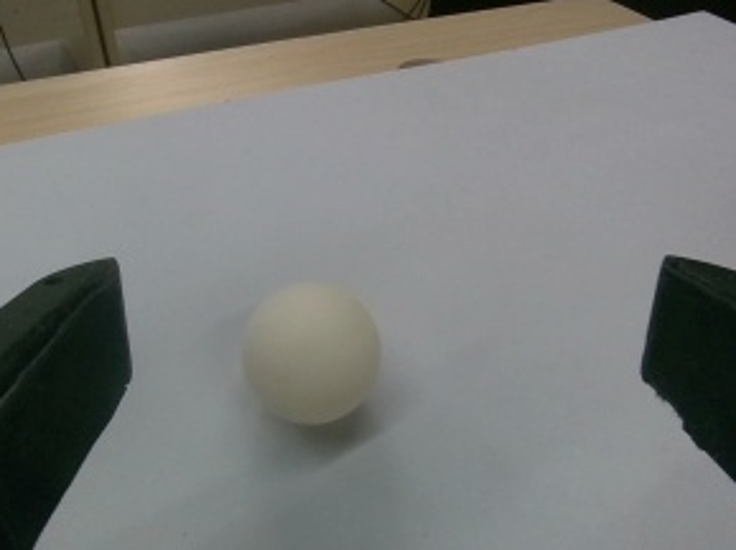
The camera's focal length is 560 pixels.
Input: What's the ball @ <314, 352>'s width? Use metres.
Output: about 0.038m
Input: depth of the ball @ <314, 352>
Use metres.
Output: about 0.145m
